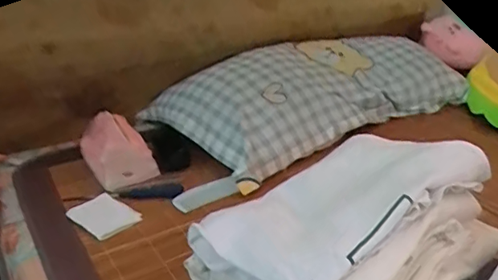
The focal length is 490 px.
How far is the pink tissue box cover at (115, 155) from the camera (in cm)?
80.8
